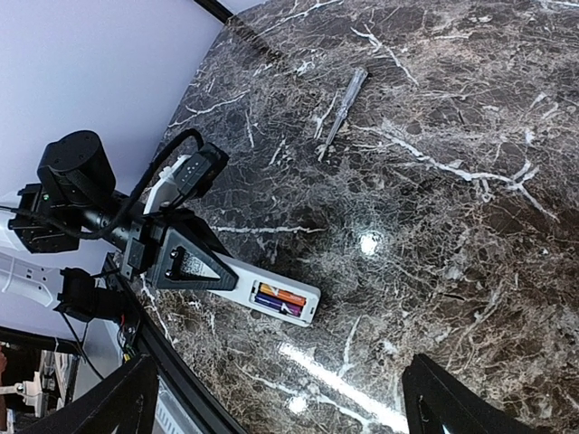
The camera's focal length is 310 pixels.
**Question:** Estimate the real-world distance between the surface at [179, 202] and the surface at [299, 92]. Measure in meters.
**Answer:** 0.235 m

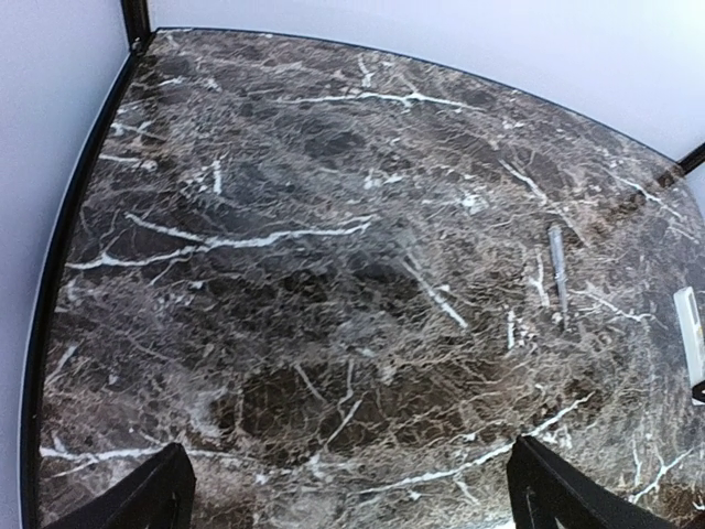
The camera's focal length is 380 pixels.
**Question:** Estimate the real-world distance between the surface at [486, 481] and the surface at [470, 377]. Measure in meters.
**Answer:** 0.098 m

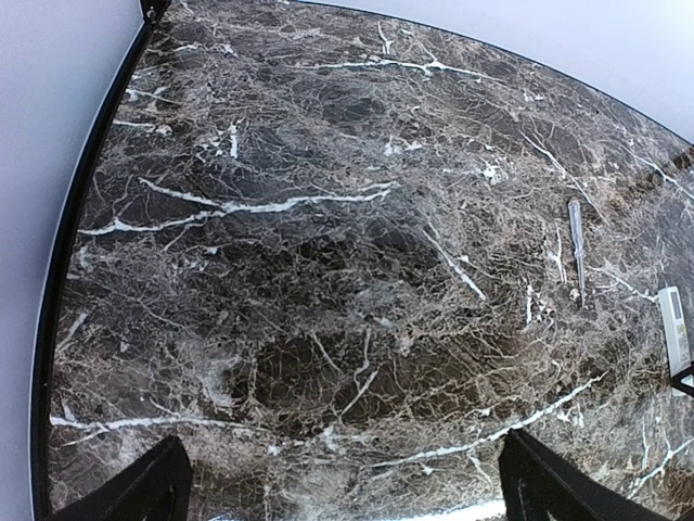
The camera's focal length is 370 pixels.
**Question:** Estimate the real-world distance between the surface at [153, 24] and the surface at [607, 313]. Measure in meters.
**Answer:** 0.646 m

